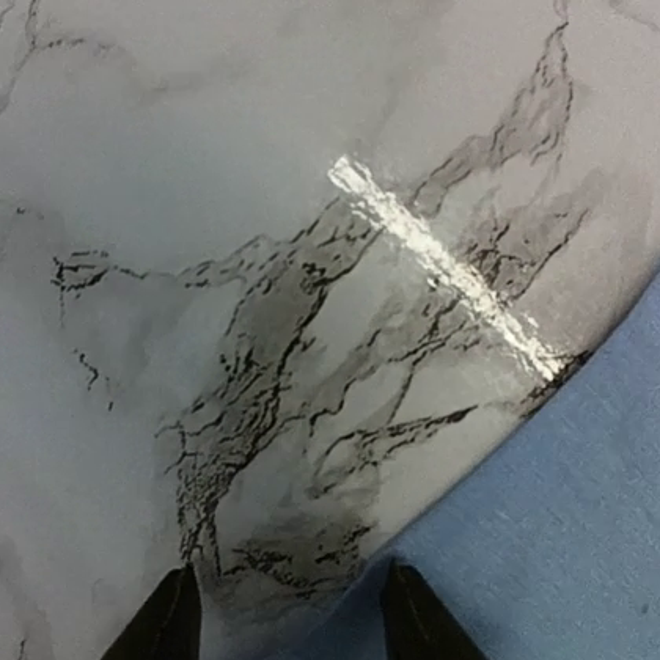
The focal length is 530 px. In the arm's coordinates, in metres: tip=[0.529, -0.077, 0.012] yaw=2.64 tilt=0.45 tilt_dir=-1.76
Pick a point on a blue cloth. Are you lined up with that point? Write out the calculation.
Blue cloth: at (654, 497)
Where the gripper would land: (295, 581)
Error right in the image: about 0.075 m
Error up in the image: about 0.015 m
Image right, in the arm's axes = (cos(yaw), sin(yaw)) = (cos(2.64), sin(2.64)) = (-0.877, 0.481)
Image up, in the arm's axes = (-sin(yaw), cos(yaw)) = (-0.481, -0.877)
Move = error right * image right + error up * image up = 0.075 * (-0.877, 0.481) + 0.015 * (-0.481, -0.877) = (-0.073, 0.023) m
Goal = tip + move = (0.529, -0.077) + (-0.073, 0.023) = (0.456, -0.054) m
Length of the move = sqrt((-0.073)^2 + 0.023^2) = 0.077 m
Lined up (within 0.02 m)? 0.077 >= 0.02, so no
